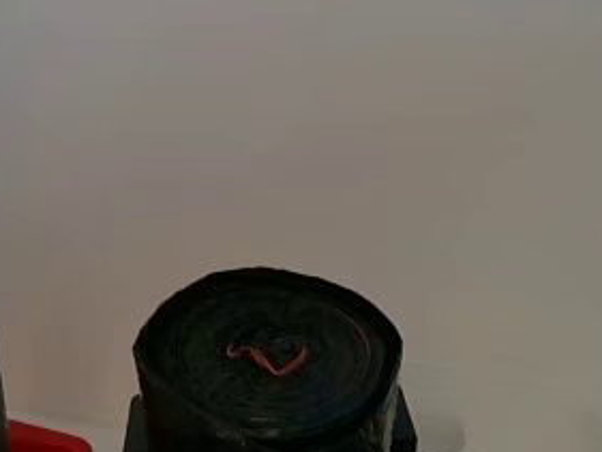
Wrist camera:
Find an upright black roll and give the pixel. (x=266, y=363)
